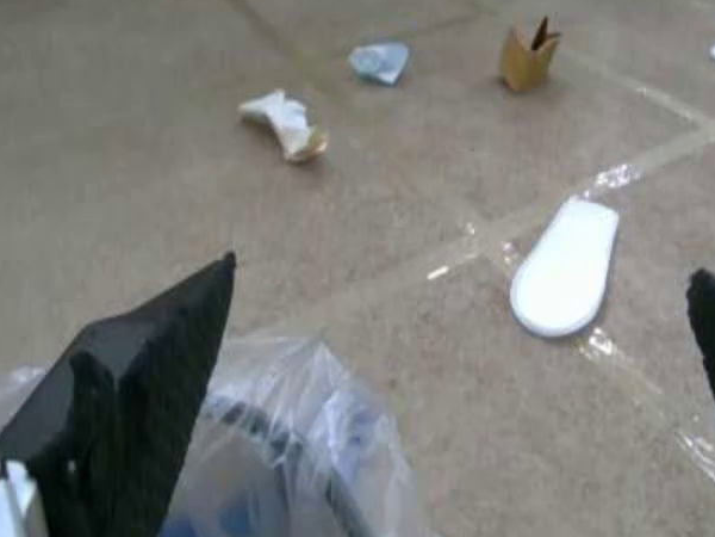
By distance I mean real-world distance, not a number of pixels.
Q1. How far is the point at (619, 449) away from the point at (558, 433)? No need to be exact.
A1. approx. 61 millimetres

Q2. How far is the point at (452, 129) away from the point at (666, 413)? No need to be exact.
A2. approx. 593 millimetres

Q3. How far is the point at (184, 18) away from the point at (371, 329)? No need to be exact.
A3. approx. 1125 millimetres

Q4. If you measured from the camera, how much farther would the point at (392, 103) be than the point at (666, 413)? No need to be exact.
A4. approx. 569 millimetres

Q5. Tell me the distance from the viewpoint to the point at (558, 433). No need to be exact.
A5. approx. 581 millimetres

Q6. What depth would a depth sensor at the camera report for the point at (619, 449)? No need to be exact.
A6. approx. 561 millimetres

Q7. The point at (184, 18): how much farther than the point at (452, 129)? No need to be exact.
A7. approx. 510 millimetres

